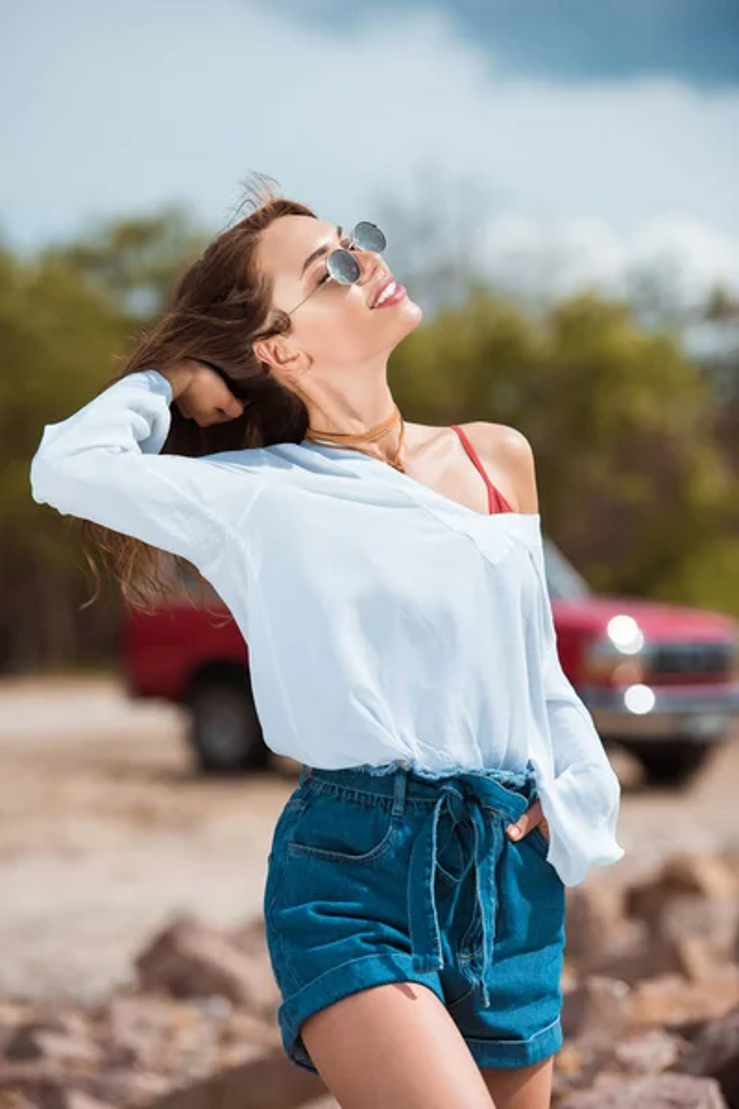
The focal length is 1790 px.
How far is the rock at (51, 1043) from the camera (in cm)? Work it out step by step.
Edge pixels: (2, 1048), (101, 1052)
Actual span ≈ 28.7 cm
Apparent span = √((101 - 2)² + (1052 - 1048)²) = 99 px
Depth = focal length · actual span / apparent span = 1790 · 28.7 / 99 = 518.9 cm
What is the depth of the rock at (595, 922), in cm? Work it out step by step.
Edge pixels: (593, 878), (593, 962)
Actual span ≈ 29.3 cm
Apparent span = 962 - 878 = 84 px
Depth = focal length · actual span / apparent span = 1790 · 29.3 / 84 = 624.4 cm
